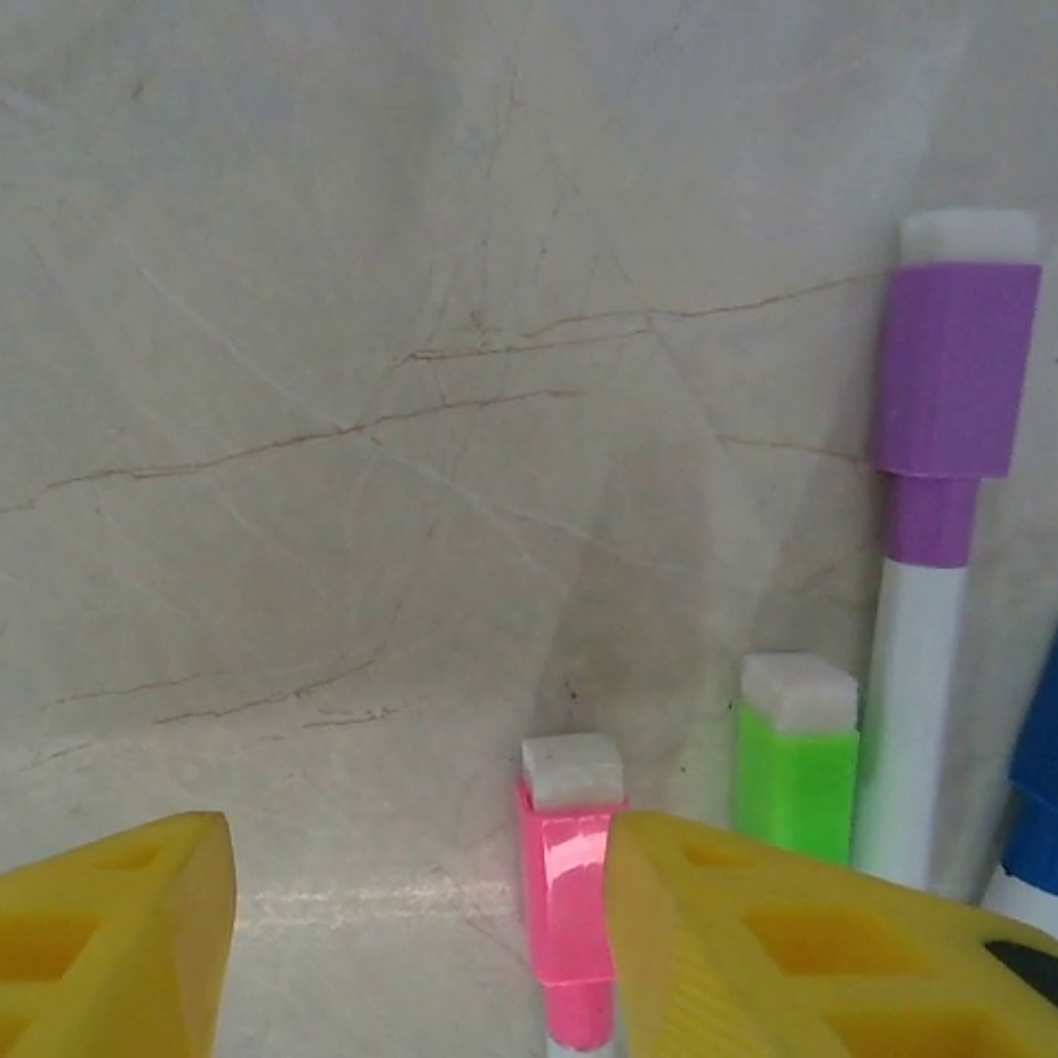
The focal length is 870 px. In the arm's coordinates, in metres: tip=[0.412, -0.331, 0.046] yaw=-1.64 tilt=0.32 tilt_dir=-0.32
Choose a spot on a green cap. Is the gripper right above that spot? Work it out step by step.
Green cap: at (796, 763)
Going straight down, the gripper lands at: (406, 778)
Error right in the picture ≈ 0.046 m
Error up in the picture ≈ 0.005 m
Picture right, in the arm's axes = (cos(yaw), sin(yaw)) = (cos(-1.64), sin(-1.64)) = (-0.069, -0.998)
Picture up, in the arm's axes = (-sin(yaw), cos(yaw)) = (0.998, -0.069)
Move = error right * picture right + error up * picture up = 0.046 * (-0.069, -0.998) + 0.005 * (0.998, -0.069) = (0.002, -0.046) m
Target = tip + move = (0.412, -0.331) + (0.002, -0.046) = (0.414, -0.377) m
Length of the move = sqrt(0.002^2 + (-0.046)^2) = 0.046 m
Lined up (within 0.02 m)? 0.046 >= 0.02, so no
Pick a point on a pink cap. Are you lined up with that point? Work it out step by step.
Pink cap: at (569, 884)
Going straight down, the gripper lands at: (406, 778)
Error right in the picture ≈ 0.020 m
Error up in the picture ≈ -0.011 m
Picture right, in the arm's axes = (cos(yaw), sin(yaw)) = (cos(-1.64), sin(-1.64)) = (-0.069, -0.998)
Picture up, in the arm's axes = (-sin(yaw), cos(yaw)) = (0.998, -0.069)
Move = error right * picture right + error up * picture up = 0.020 * (-0.069, -0.998) + (-0.011) * (0.998, -0.069) = (-0.012, -0.019) m
Target = tip + move = (0.412, -0.331) + (-0.012, -0.019) = (0.400, -0.350) m
Length of the move = sqrt((-0.012)^2 + (-0.019)^2) = 0.022 m
Lined up (within 0.02 m)? 0.022 >= 0.02, so no
